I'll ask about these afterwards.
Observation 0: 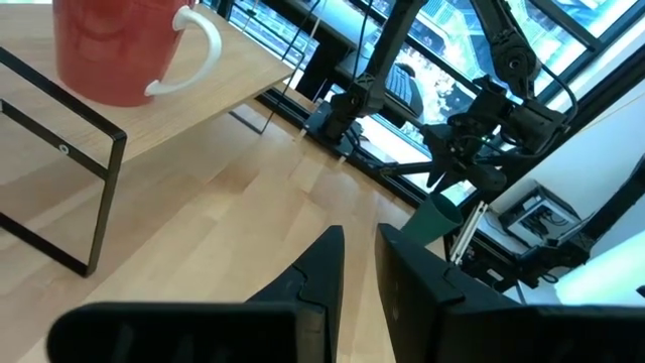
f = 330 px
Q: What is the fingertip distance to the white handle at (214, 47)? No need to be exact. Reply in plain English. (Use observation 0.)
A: I'd put it at 8 inches.
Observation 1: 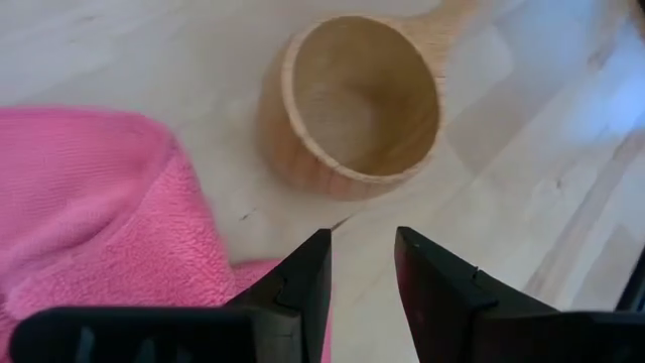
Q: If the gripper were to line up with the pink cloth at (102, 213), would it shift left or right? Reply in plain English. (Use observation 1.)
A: Left, that's it.
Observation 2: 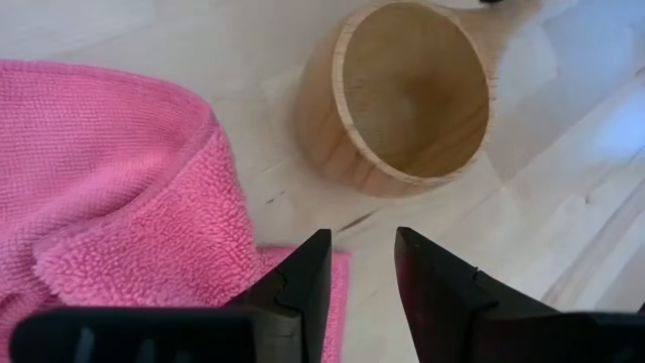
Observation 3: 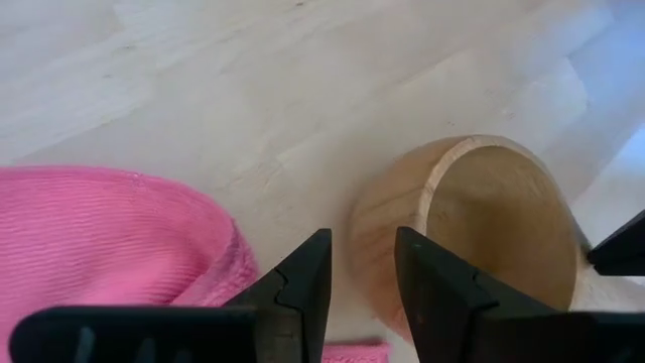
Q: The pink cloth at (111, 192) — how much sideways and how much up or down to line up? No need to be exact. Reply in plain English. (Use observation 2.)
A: Translate 4 inches left and 0 inches up.
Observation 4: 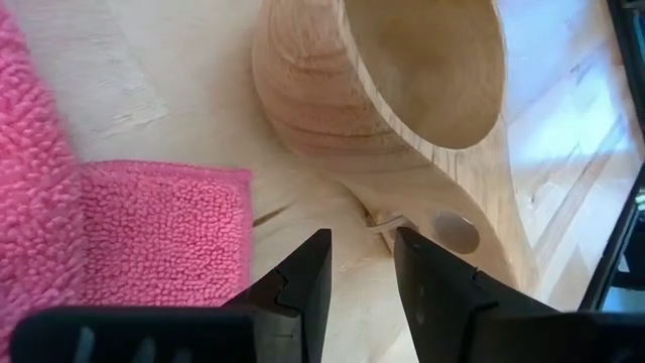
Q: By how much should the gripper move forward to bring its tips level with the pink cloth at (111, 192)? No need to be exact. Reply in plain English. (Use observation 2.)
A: About 1 inch along the axis.
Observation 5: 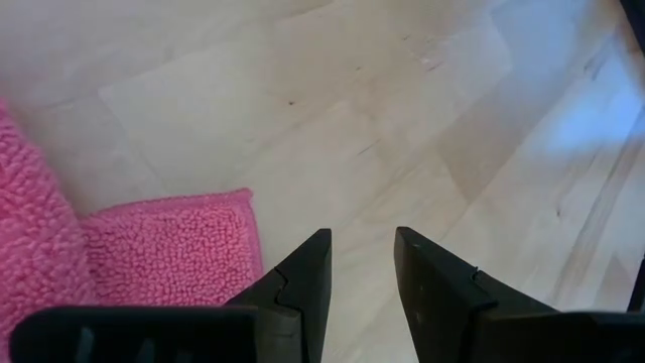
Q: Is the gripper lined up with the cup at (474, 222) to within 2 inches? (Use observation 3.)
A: no
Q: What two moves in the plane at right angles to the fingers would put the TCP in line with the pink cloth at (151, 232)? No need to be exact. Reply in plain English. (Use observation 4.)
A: Slide 3 inches left and 0 inches up.
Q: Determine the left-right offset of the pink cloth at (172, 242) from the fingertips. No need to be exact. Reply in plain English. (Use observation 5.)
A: My estimate is 2 inches left.
